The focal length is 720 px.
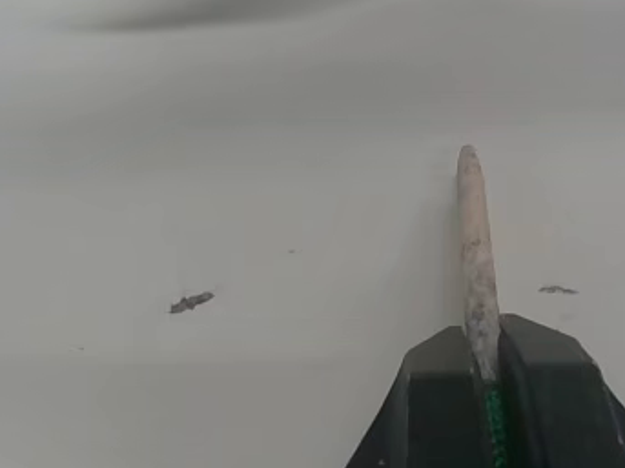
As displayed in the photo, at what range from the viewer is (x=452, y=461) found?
65 mm

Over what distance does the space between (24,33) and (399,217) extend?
4.24 inches

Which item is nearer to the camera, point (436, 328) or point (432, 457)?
point (432, 457)

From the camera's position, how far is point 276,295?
0.394 feet

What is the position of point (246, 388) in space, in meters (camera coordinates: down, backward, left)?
(0.024, -0.111, 0.010)

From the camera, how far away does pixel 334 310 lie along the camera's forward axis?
11.6cm

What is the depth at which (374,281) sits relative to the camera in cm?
11.7

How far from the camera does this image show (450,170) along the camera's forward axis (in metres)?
0.128

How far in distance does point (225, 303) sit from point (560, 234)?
0.057 m

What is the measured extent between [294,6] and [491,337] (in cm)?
10.4

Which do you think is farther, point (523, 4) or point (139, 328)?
point (523, 4)

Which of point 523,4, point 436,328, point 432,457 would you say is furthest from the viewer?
point 523,4

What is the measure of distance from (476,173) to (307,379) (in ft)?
0.153

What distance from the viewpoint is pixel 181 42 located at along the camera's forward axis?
0.167 m

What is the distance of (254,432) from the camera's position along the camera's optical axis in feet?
0.346

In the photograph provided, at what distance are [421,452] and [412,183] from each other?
0.069 m

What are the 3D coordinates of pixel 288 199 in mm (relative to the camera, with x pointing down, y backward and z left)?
(-6, -132, 4)

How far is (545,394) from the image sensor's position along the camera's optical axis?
6.9 centimetres

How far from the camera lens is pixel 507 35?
15.0 cm

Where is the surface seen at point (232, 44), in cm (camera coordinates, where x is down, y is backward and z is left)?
(-4.1, -16.3, 1.7)

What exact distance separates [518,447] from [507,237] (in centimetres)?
5.3

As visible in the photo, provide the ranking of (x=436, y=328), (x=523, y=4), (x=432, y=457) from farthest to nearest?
(x=523, y=4), (x=436, y=328), (x=432, y=457)
